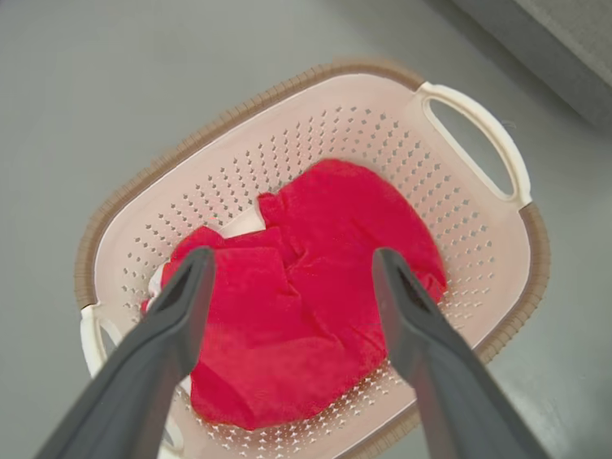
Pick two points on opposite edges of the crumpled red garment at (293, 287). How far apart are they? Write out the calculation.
True size ≈ 15.6 cm
Endpoints: (262, 231), (350, 390)
Apparent size = √((350 - 262)² + (390 - 231)²) = 182 px
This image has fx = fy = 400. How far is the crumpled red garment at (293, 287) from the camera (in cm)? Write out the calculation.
Distance from the camera = focal length × true size / apparent size = 400 × 15.6 / 182 = 34.3 cm
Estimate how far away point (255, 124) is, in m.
0.276
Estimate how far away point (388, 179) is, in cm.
37.4
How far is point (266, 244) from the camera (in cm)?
36.2
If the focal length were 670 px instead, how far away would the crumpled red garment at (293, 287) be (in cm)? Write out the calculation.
Distance from the camera = focal length × true size / apparent size = 670 × 15.6 / 182 = 57.4 cm
